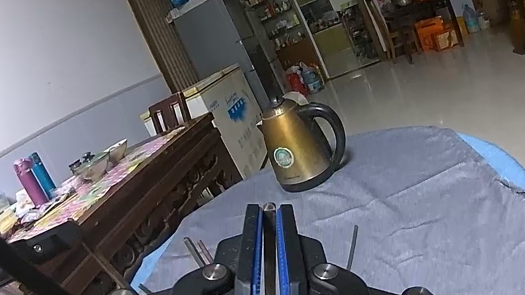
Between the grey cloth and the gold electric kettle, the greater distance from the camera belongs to the gold electric kettle.
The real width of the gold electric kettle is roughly 195 millimeters.
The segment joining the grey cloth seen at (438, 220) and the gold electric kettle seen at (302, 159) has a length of 358 millimeters.
